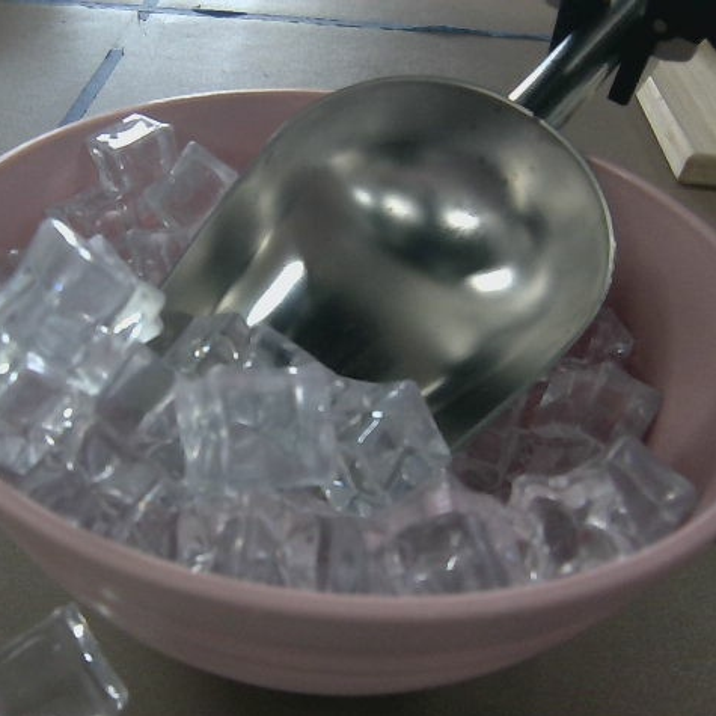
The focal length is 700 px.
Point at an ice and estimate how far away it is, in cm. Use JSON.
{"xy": [134, 151], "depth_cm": 21.8}
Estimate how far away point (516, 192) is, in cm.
19.0
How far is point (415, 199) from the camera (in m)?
0.192
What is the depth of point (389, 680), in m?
0.133
